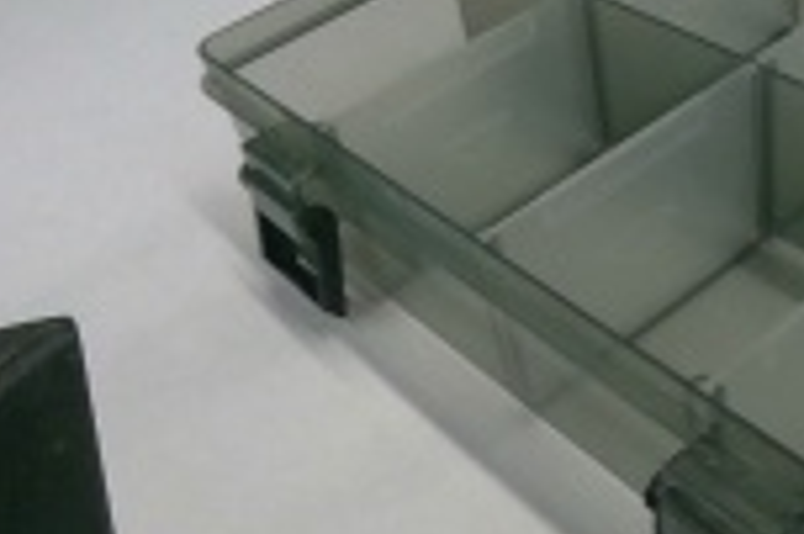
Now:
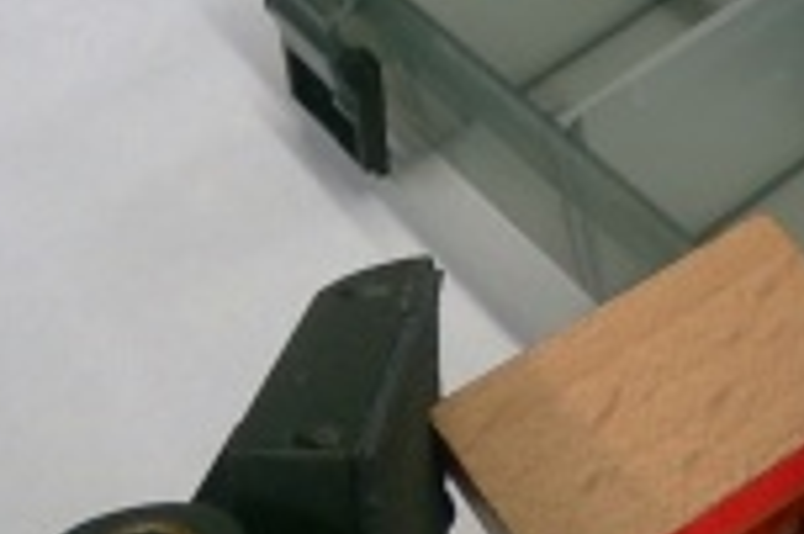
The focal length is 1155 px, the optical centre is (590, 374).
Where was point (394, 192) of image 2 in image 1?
[351, 331]
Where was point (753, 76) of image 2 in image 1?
[647, 207]
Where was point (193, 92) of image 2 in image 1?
[178, 261]
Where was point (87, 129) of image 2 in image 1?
[85, 296]
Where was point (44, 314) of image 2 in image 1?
hidden
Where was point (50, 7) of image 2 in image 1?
[55, 201]
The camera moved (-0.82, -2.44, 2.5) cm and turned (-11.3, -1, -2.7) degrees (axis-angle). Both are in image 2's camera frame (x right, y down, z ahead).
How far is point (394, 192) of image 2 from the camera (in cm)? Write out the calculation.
Same point in image 1: (351, 331)
Lens distortion: small
With the camera's turn undone = (351, 331) rotated by (11.3, 1, 2.7) degrees = (373, 88)
Disparity in y = 88 - 192 = -104 px
Pixels from centre = 88 - 374 = -286 px
Depth = (focal length · move down - pixels from centre · move ahead) / disparity = (1155 · (-2.44) - (-286) · 2.5) / (-104) = (-2818.2 - (-715)) / (-104) = -2103.2 / (-104) = 20.2 cm
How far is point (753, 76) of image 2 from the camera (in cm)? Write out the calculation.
Same point in image 1: (647, 207)
Lens distortion: small
With the camera's turn undone = (647, 207) rotated by (11.3, 1, 2.7) degrees = (684, -32)
Disparity in y = -32 - 76 = -108 px
Pixels from centre = -32 - 374 = -406 px
Depth = (focal length · move down - pixels from centre · move ahead) / disparity = (1155 · (-2.44) - (-406) · 2.5) / (-108) = (-2818.2 - (-1015)) / (-108) = -1803.2 / (-108) = 16.7 cm
